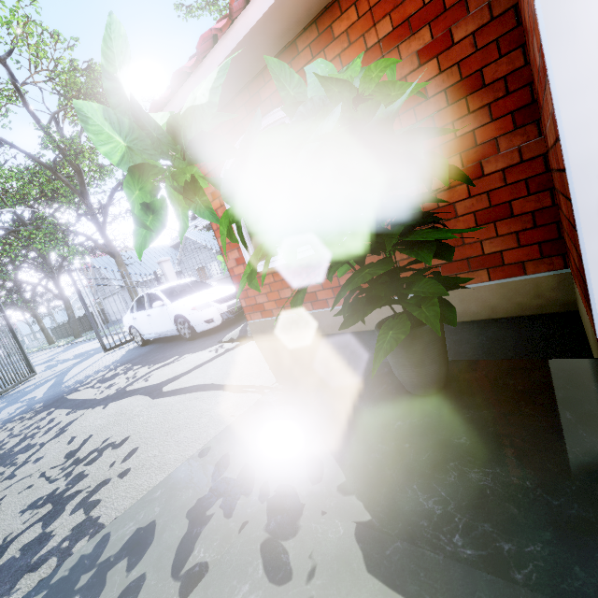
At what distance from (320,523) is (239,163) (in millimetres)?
1295

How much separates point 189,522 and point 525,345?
7.71 feet

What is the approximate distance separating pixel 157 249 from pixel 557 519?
35.8 m

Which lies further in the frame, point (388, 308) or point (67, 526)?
point (388, 308)

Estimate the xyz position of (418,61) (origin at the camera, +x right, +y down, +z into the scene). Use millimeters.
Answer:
(970, -1935, 2434)

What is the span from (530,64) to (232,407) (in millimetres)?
3474

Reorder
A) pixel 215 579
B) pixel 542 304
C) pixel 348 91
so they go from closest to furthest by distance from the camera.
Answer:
pixel 215 579, pixel 348 91, pixel 542 304

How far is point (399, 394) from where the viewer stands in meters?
1.42

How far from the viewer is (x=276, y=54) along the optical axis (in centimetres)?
312

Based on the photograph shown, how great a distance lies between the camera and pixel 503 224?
2.45 metres

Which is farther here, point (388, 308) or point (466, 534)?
point (388, 308)

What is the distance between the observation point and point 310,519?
930mm

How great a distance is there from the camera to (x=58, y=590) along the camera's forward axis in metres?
1.24

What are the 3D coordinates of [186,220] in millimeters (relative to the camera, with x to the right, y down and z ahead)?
(-598, -419, 1587)

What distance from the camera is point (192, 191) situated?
154 cm

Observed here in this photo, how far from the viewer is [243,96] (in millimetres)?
3510

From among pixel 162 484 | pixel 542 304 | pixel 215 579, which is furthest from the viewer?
pixel 542 304

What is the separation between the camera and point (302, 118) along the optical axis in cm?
126

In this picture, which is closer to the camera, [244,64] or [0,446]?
[244,64]

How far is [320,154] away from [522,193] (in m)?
1.98

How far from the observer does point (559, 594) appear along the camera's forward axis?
0.59 meters

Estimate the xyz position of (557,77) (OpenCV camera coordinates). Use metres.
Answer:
(0.51, -0.44, 0.59)

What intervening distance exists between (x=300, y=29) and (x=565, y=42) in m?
3.15
